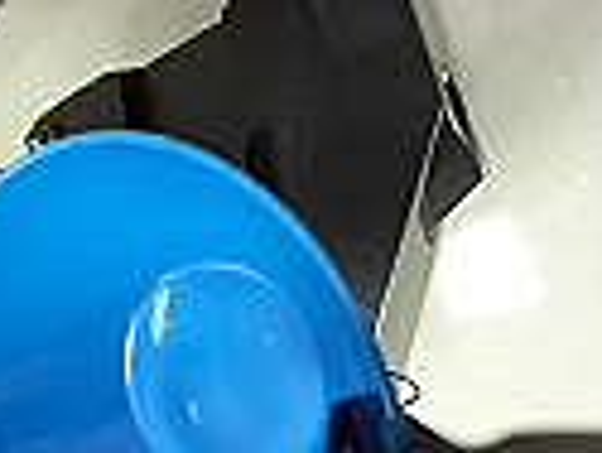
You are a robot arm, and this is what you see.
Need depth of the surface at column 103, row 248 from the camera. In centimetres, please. 17.1 centimetres.
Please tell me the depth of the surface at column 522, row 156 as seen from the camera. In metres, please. 0.687 metres.
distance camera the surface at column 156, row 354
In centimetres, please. 18.0 centimetres.
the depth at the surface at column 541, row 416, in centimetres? 68.8 centimetres.
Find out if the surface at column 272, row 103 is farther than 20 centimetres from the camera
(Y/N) Y.
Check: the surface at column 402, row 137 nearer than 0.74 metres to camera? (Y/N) Y.
